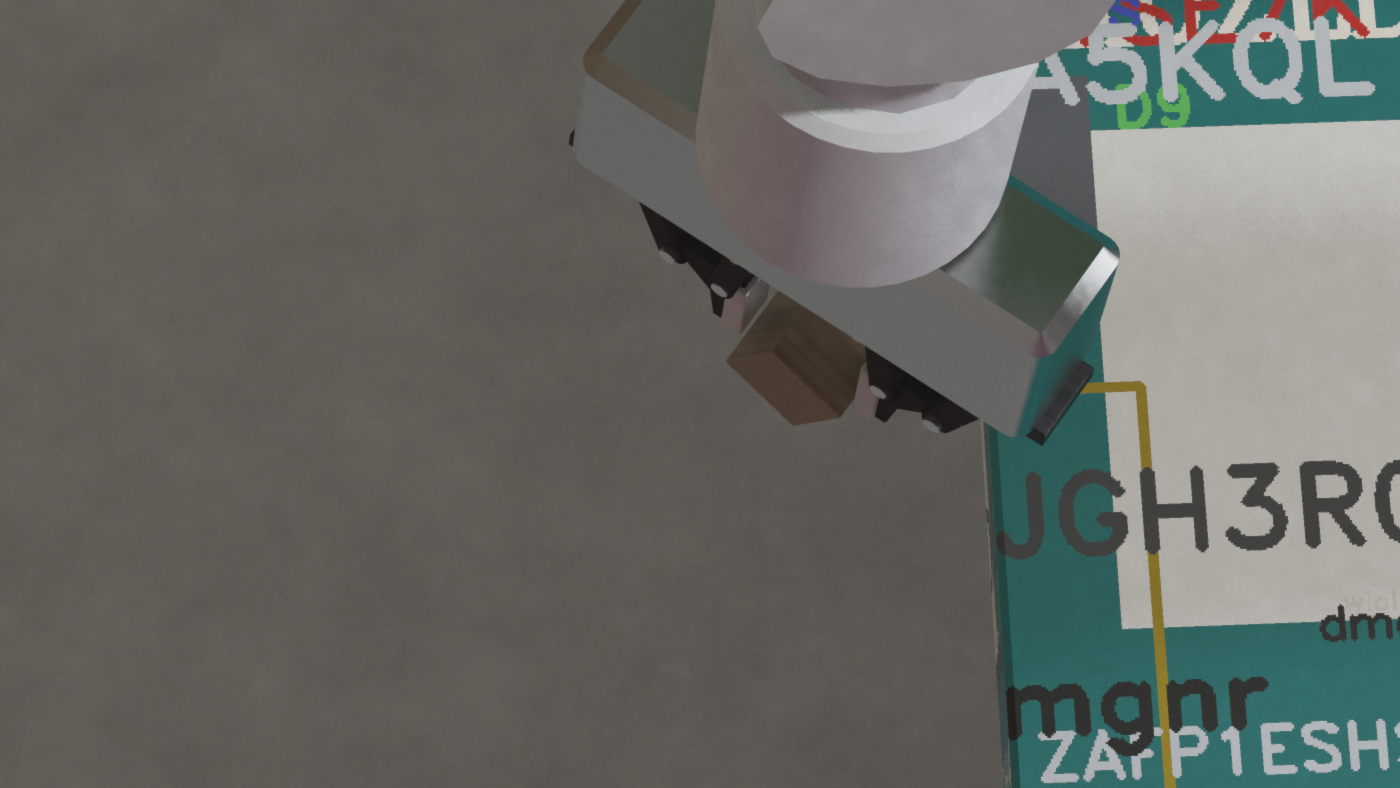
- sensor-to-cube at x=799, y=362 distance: 1.47 meters
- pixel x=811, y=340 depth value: 1.47 meters
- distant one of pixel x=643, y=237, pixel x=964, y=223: Pixel x=643, y=237
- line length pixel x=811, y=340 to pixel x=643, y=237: 1.03 meters
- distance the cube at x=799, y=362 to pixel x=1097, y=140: 0.16 meters
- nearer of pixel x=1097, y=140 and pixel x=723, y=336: Pixel x=1097, y=140
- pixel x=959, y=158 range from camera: 1.32 meters
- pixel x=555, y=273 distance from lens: 2.49 meters
